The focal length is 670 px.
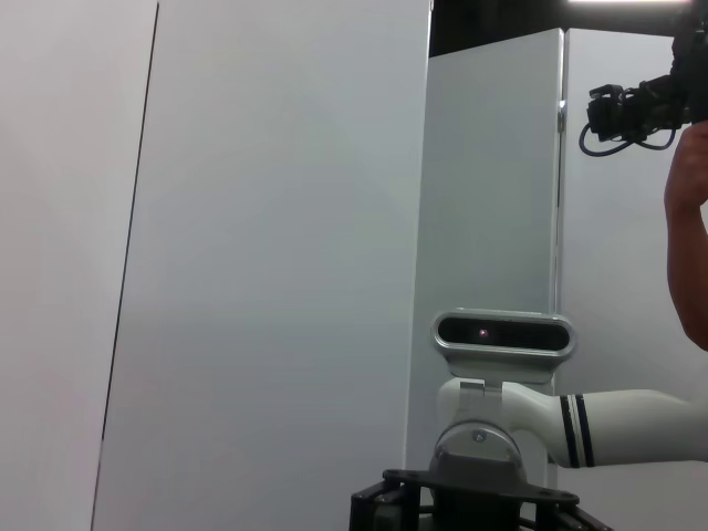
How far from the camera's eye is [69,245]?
729 millimetres

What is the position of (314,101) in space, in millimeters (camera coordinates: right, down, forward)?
(-38, -200, 802)

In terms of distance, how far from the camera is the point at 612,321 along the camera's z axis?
1174mm

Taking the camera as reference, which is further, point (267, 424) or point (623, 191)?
point (623, 191)

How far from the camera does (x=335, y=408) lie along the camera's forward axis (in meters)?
0.831

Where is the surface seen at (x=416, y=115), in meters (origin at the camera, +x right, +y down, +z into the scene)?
(0.081, -0.180, 0.790)

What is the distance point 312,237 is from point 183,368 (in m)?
0.233

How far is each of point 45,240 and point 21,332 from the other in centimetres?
9.5

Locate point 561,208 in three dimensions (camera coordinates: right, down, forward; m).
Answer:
(0.384, -0.108, 1.214)

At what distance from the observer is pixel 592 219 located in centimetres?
119.4

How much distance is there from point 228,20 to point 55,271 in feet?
1.163

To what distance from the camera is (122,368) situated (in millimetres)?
852

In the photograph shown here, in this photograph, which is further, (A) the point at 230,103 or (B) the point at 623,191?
(B) the point at 623,191

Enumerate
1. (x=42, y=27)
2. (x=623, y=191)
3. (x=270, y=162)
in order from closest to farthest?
1. (x=42, y=27)
2. (x=270, y=162)
3. (x=623, y=191)

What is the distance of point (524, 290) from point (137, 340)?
677mm

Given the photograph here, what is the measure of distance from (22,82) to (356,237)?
0.392 meters

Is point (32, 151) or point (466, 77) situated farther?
point (466, 77)

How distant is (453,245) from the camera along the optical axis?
1251 millimetres

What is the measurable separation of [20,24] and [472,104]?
0.863m

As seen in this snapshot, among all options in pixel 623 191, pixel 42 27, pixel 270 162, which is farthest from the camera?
pixel 623 191

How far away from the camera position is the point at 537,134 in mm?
1233

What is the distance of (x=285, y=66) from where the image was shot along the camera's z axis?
80.4 centimetres

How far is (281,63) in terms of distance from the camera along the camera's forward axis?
2.639 ft
